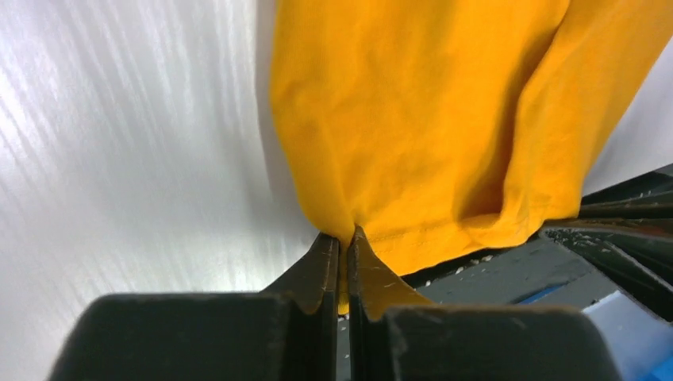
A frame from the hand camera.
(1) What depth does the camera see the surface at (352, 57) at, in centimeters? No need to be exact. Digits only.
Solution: 12
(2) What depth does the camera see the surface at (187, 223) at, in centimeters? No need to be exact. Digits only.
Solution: 12
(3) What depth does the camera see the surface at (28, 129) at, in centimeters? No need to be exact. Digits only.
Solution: 9
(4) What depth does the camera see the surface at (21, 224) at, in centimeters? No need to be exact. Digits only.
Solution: 10
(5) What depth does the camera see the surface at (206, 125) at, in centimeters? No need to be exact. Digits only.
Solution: 11
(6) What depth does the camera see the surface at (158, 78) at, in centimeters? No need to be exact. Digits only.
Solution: 10
